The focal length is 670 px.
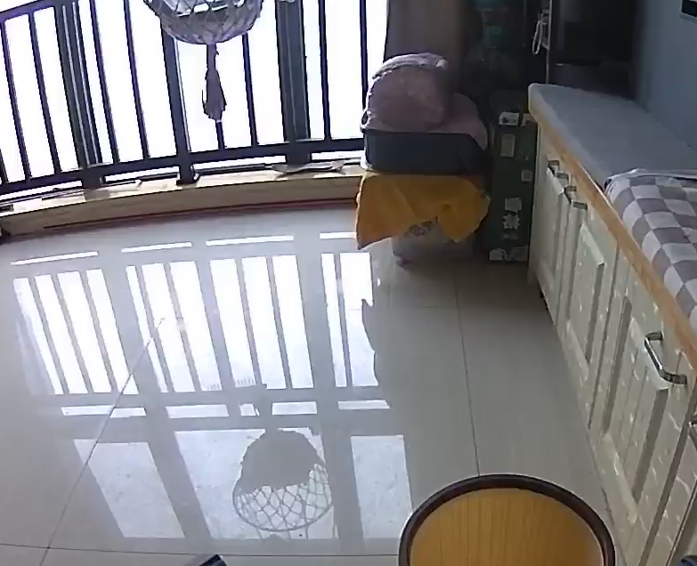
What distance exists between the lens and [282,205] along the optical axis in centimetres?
243.5

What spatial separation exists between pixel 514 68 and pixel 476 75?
0.394ft

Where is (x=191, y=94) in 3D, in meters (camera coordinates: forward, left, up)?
(2.333, 0.582, 0.699)

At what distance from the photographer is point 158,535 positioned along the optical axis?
1.083m

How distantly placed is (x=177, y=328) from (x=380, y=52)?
116.3cm

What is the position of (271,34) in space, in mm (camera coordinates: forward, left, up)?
(2240, 293, 887)

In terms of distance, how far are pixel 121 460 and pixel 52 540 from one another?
0.774 ft

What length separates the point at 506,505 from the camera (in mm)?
789

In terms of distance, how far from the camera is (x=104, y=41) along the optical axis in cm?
225.3

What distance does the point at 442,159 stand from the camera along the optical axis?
67.85 inches

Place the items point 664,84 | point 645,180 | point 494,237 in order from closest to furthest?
1. point 645,180
2. point 664,84
3. point 494,237

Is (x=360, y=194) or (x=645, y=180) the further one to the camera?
(x=360, y=194)

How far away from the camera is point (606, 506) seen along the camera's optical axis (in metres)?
1.040

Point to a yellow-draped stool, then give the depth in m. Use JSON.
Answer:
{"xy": [420, 204], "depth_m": 1.743}

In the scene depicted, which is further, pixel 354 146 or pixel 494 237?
pixel 354 146

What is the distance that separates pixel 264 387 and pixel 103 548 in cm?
51.8

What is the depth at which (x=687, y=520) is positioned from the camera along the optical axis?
641 mm

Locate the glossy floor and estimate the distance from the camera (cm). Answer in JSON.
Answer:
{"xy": [141, 382], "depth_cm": 151.7}

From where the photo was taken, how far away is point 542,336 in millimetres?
1531
